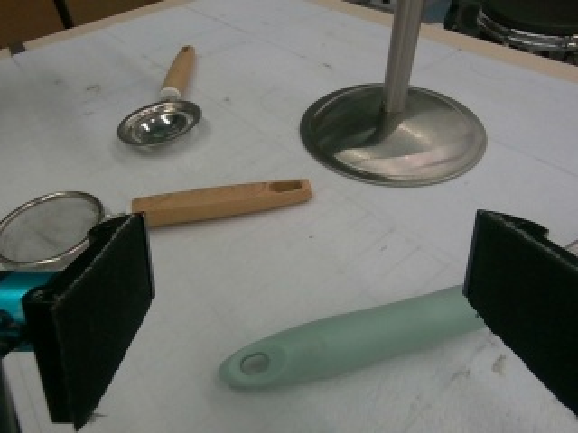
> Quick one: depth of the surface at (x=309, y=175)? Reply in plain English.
Around 29.1 cm.
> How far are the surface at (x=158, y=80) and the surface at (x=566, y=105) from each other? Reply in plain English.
It comes to 38.6 cm.
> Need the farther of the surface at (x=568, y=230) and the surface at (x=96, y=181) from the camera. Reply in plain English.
Probably the surface at (x=96, y=181).
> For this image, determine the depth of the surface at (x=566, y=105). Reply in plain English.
34.0 cm, roughly.
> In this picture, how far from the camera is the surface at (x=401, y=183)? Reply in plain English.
Depth: 27.6 cm.
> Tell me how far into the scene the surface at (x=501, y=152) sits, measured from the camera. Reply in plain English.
Approximately 29.9 cm.
